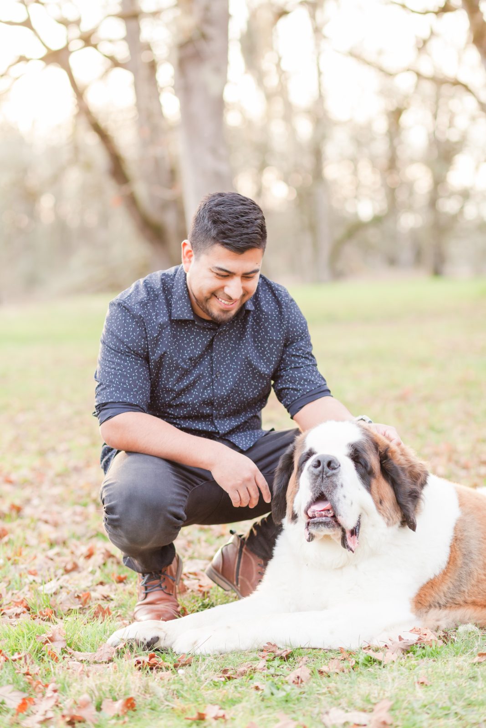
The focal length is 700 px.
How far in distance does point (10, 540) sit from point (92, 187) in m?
19.0

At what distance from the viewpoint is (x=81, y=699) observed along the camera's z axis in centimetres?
245

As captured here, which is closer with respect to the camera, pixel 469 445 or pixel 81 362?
pixel 469 445

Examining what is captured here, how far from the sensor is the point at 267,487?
11.3 ft

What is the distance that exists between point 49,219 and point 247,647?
123 ft

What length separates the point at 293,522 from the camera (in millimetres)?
3248

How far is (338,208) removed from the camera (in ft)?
145

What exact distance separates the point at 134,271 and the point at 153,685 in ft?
88.1

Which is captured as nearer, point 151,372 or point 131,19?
point 151,372

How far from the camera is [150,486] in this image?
3.32m

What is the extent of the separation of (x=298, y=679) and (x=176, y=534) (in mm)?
1073

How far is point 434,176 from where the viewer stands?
28719 millimetres

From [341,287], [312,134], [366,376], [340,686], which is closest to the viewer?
[340,686]

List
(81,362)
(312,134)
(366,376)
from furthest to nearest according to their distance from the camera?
(312,134) → (81,362) → (366,376)

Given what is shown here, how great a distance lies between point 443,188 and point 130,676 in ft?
109

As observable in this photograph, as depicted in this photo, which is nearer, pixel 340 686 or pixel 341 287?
pixel 340 686

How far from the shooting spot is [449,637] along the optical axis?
296cm

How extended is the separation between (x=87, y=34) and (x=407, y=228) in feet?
119

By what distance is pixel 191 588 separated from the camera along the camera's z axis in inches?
156

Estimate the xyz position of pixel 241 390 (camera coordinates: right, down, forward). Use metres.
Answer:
(-0.01, 0.14, 3.81)

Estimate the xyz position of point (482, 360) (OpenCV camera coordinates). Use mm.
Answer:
(3716, -60, 10883)

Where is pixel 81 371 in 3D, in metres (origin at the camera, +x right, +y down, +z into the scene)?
(-2.77, 0.13, 12.04)

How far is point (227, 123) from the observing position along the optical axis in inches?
707
